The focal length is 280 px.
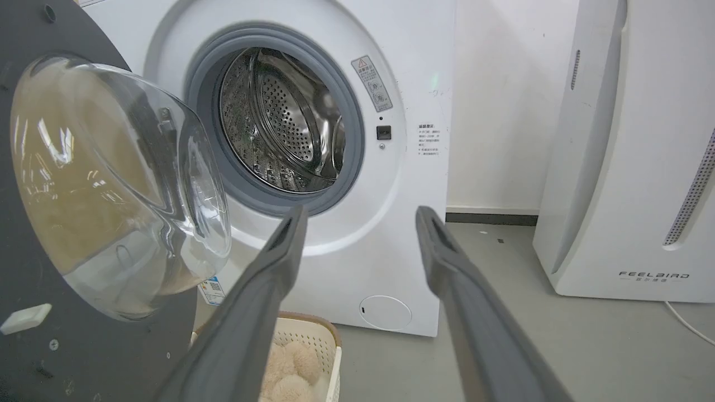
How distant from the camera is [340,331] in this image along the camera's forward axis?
664mm

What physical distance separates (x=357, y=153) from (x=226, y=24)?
0.278 meters

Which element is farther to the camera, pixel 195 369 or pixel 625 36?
pixel 625 36

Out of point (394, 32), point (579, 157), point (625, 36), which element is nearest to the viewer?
point (394, 32)

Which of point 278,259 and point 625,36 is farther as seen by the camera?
point 625,36

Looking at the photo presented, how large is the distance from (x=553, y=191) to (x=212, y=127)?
0.816m

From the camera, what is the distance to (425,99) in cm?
37.5

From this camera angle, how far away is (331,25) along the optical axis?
37.5cm

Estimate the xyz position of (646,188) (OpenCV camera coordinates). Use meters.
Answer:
(0.545, -0.018, 0.497)

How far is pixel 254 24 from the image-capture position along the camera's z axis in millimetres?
401

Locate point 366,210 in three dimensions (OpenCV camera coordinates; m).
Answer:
(0.016, 0.022, 0.502)

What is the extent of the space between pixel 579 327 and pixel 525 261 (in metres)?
0.235

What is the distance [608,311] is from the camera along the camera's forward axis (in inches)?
24.85

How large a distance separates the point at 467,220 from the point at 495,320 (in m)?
1.007

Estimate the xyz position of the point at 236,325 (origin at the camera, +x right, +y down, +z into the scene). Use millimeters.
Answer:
(-28, 30, 63)

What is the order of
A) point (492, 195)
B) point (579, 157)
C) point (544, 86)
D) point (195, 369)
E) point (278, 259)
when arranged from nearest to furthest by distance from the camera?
1. point (195, 369)
2. point (278, 259)
3. point (579, 157)
4. point (544, 86)
5. point (492, 195)

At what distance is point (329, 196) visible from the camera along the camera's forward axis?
50.7cm

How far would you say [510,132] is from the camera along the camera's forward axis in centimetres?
84.2

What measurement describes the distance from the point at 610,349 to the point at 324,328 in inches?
23.69

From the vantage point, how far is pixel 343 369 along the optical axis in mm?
581

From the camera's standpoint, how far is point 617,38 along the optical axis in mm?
435

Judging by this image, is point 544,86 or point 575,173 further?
point 544,86

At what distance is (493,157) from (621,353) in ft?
1.909
